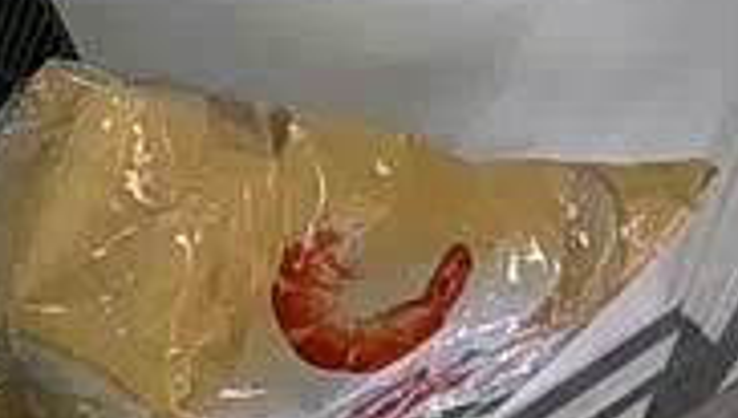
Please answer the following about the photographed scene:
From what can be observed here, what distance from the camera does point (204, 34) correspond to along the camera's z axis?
0.710ft

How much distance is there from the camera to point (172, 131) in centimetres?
15.5

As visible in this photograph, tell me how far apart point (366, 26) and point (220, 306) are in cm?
10.0

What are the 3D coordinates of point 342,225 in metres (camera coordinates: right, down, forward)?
(-0.006, 0.004, 0.204)

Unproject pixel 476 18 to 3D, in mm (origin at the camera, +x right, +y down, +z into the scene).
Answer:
(32, -56, 268)

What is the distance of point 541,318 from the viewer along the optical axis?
0.244 m

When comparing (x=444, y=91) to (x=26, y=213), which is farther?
(x=444, y=91)

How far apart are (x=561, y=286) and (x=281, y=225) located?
9.2 centimetres

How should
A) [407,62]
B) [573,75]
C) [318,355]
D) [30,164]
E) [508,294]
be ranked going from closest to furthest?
[30,164], [318,355], [508,294], [407,62], [573,75]

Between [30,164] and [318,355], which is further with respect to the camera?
[318,355]

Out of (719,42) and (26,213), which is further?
(719,42)

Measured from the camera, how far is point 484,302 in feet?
0.715

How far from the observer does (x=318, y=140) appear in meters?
0.202

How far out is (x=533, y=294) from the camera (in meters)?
0.233

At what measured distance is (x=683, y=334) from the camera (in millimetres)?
4223

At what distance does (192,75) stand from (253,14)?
0.071 feet

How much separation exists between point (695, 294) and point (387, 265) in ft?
1.436

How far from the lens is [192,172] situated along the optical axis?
16.3 cm

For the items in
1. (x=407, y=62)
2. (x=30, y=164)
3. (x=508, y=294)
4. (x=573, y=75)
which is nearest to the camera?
(x=30, y=164)

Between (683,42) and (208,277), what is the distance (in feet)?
0.795

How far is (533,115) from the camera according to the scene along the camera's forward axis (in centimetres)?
32.8

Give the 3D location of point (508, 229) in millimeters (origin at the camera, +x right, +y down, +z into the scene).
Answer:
(36, 5, 224)

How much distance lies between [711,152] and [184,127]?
1.164 ft
